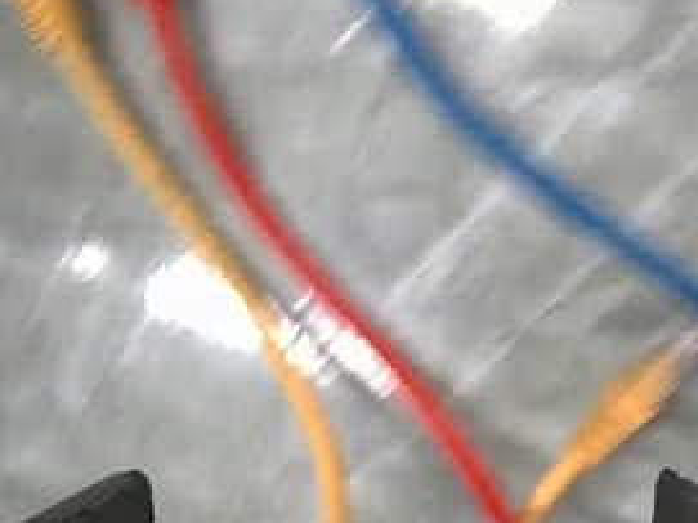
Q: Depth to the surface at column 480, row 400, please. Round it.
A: 26 centimeters.
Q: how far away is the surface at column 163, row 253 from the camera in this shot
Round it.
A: 28 centimeters.
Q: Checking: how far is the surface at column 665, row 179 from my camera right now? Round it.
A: 24 centimeters.
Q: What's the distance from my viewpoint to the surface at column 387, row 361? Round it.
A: 26 centimeters.
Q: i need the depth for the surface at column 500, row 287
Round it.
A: 25 centimeters.
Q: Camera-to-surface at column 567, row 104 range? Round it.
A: 25 centimeters.
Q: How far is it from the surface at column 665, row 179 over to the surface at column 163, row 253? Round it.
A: 13 centimeters.
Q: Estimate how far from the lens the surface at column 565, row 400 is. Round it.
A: 25 centimeters.
